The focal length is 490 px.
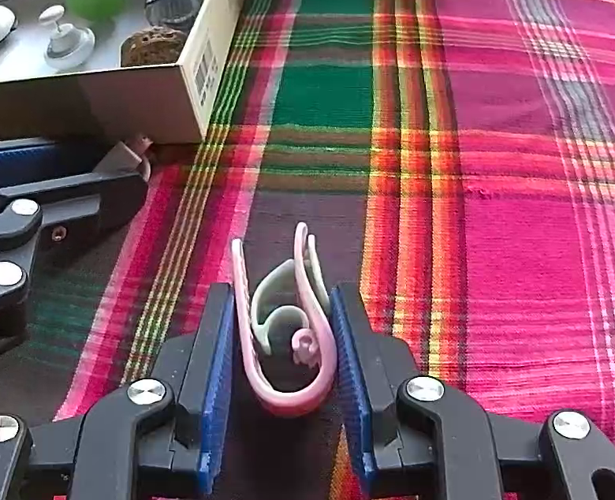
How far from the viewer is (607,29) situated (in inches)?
7.52

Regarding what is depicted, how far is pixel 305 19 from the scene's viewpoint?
203 millimetres

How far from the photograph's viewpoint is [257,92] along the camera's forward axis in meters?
0.18

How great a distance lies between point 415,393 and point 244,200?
0.298ft

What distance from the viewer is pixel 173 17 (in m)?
0.19

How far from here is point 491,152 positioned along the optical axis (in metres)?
0.16

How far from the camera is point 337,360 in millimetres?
108

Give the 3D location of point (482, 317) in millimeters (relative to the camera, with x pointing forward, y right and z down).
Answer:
(127, 48, 19)

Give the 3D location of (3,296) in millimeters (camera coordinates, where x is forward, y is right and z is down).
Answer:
(85, -61, 12)

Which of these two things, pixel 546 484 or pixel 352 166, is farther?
pixel 352 166

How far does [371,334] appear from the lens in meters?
0.10

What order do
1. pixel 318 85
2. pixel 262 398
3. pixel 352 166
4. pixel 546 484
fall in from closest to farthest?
pixel 546 484 < pixel 262 398 < pixel 352 166 < pixel 318 85

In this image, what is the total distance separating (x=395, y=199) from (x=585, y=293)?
0.218 feet

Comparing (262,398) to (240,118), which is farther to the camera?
(240,118)

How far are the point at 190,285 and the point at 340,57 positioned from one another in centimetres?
11.1

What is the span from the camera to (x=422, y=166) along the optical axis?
15.5 centimetres

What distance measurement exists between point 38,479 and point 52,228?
0.07m

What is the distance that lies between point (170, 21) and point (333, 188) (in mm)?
112

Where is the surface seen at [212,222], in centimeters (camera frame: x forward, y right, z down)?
(14.9, -3.0, -0.8)

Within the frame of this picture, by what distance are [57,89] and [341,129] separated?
0.10m

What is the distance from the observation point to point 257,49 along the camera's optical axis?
0.19 meters

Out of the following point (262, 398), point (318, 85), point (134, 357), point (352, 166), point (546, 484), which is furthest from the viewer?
point (318, 85)

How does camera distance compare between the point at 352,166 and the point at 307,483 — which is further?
the point at 352,166
